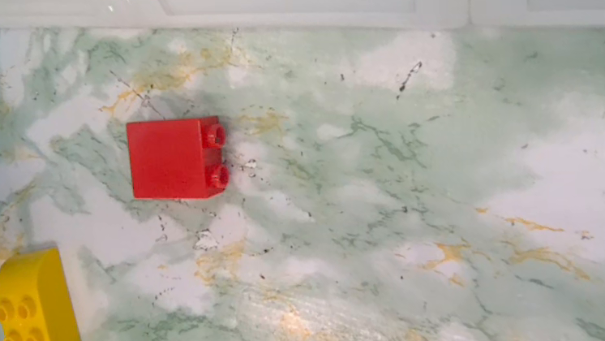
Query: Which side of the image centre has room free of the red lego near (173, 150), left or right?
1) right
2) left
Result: 1
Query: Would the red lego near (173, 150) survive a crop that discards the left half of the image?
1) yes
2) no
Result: 2
